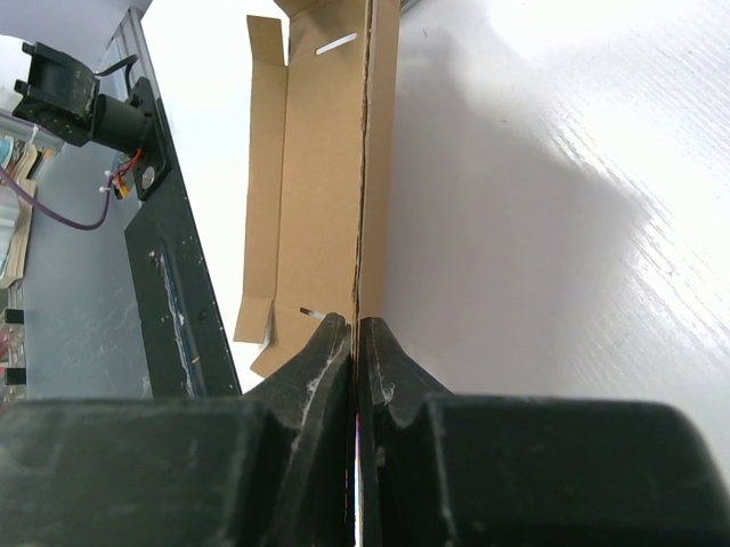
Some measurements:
between the spot at (59, 156) and the spot at (451, 313) which is further from camera
Use a full sentence.

In terms of distance to the camera, between the spot at (59, 156) and the spot at (451, 313) the larger belongs to the spot at (59, 156).

Distance, the spot at (165, 76) to the spot at (107, 279)? Use a full sentence.

The distance from the spot at (165, 76) to the spot at (107, 279) is 11 inches.

Looking at this photo, what's the depth of the spot at (251, 505)? Use a full sentence.

Relative to the camera, the spot at (251, 505) sits at a depth of 1 inch.

how far away is the spot at (129, 253) from the camera in this shot
Use a full sentence.

Measured from the camera, the spot at (129, 253) is 23 inches away.

What distance separates the spot at (165, 76) from the camera? Use a full sentence.

From where the picture was taken, the spot at (165, 76) is about 24 inches away.

